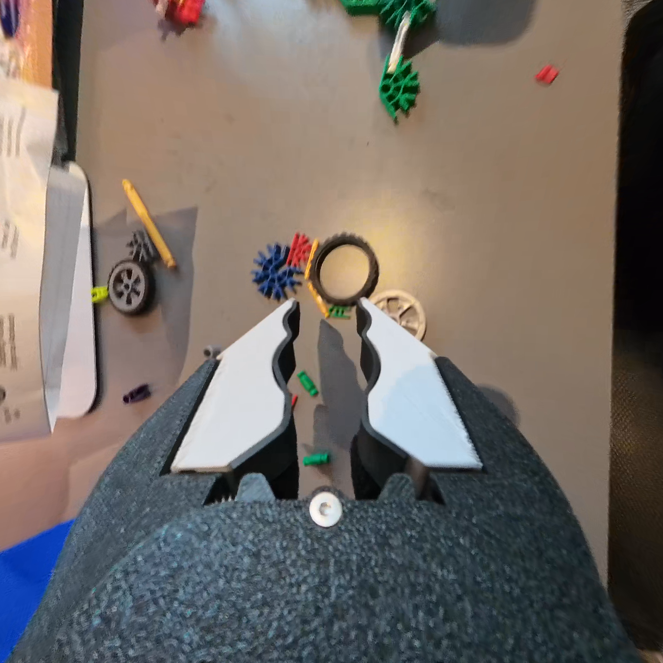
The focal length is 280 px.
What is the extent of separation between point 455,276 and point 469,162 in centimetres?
6.5

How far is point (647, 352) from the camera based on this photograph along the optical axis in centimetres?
18.4

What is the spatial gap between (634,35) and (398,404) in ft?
1.17

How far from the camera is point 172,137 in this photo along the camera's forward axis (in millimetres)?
220

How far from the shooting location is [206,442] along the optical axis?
0.07 m

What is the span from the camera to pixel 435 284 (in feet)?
0.55

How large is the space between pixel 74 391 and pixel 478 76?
380 millimetres

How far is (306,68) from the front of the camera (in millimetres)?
188

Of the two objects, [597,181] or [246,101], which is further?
[246,101]

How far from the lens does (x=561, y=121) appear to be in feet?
0.49

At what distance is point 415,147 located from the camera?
0.555ft

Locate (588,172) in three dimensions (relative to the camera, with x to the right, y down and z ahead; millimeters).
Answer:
(134, -83, 145)

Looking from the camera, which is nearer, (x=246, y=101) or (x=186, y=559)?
(x=186, y=559)

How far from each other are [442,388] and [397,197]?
0.14 m

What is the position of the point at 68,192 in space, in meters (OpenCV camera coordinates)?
(-0.187, -0.099, 0.197)

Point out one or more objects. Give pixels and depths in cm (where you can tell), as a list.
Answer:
- tyred wheel (127, 287): 23.0 cm
- black tyre ring (344, 267)
- booklet (21, 251): 13.2 cm
- short yellow rod (318, 302): 18.4 cm
- long yellow rod (147, 222): 22.1 cm
- tan wheel hub (402, 315)

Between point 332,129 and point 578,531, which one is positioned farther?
point 332,129

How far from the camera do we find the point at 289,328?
0.11 meters
